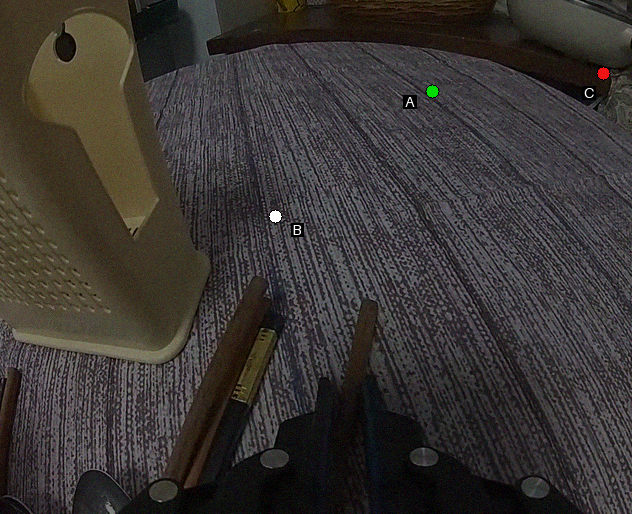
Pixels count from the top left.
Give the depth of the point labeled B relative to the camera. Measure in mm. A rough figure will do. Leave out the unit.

196

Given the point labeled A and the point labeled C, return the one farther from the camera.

point labeled C

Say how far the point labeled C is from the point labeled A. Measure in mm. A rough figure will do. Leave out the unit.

425

